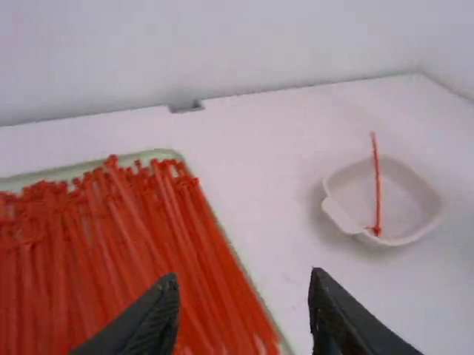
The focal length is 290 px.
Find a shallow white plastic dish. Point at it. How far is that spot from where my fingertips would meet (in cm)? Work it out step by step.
Where the fingertips would meet: pixel (244, 285), depth ≈ 9.5 cm
Shallow white plastic dish: pixel (412, 206), depth ≈ 46.3 cm
Ahead = object depth - fingertip depth = 46.3 - 9.5 = 36.8 cm
Right of the fingertips ≈ 27.2 cm
Down from the fingertips ≈ 0.8 cm
Distance = √(ahead² + right² + down²) = √(36.8² + 27.2² + 0.8²) = 45.8 cm
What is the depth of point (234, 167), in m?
0.45
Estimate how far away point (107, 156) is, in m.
0.42
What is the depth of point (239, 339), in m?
0.28
